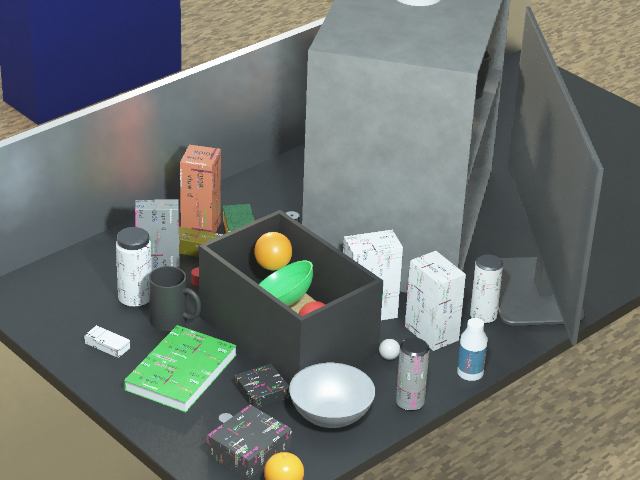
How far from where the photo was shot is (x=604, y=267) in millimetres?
3409

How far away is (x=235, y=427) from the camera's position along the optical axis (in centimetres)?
288.5

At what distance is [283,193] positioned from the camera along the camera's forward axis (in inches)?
141.68

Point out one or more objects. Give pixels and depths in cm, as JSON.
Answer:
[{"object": "bowl", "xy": [289, 282], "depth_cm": 316.1}, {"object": "box", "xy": [248, 441], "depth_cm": 285.6}]

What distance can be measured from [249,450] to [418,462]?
4.376 feet

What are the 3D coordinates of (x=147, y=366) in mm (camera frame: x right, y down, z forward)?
(-319, 234, 3053)

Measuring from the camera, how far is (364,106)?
3098 millimetres

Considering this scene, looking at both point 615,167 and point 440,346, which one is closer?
point 440,346

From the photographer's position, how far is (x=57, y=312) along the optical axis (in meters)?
3.218

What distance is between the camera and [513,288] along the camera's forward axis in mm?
3319

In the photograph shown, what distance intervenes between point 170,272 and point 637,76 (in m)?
3.040

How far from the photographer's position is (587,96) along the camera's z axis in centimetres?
400.3

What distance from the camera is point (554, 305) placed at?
3277mm

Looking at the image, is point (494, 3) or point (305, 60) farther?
point (305, 60)

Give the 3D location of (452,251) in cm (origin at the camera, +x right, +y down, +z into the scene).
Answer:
(25.9, 2.3, 323.2)

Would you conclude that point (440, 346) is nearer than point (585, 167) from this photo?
No

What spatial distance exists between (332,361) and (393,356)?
12.6cm

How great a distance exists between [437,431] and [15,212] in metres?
1.412
